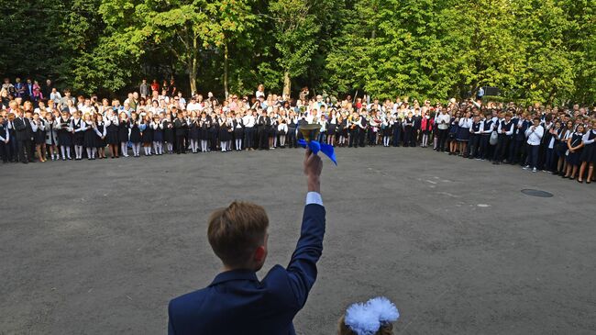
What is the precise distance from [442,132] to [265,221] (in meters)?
20.5

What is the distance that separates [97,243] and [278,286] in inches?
275

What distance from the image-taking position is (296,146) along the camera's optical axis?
21359 millimetres

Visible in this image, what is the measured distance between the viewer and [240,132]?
1983 centimetres

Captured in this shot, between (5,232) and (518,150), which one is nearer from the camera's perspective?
(5,232)

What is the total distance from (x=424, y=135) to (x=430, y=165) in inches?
252

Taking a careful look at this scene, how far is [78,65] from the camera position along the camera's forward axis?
94.1 feet

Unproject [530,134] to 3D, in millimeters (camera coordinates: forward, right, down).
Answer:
(16922, 8882, -1261)

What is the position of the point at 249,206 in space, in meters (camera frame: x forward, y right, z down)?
(2.18, -0.24, 0.19)

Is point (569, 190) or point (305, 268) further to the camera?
point (569, 190)

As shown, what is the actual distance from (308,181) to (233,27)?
84.7 feet

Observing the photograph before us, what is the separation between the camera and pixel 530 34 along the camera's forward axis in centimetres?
3152

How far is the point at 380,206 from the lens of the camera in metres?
10.7

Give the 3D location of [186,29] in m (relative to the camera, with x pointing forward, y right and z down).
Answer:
(27.84, -7.00, -8.65)

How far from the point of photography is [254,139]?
2044 cm

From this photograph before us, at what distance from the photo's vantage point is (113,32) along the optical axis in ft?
97.8

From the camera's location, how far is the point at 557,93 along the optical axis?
32.1m

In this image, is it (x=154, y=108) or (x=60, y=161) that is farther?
(x=154, y=108)

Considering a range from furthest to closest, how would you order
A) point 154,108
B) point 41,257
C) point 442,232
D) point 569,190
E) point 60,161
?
point 154,108 > point 60,161 > point 569,190 > point 442,232 > point 41,257

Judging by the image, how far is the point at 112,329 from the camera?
17.3 feet

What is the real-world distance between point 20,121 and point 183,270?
12.6 metres

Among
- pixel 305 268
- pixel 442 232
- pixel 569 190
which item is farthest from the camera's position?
pixel 569 190

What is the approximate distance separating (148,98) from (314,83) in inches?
586
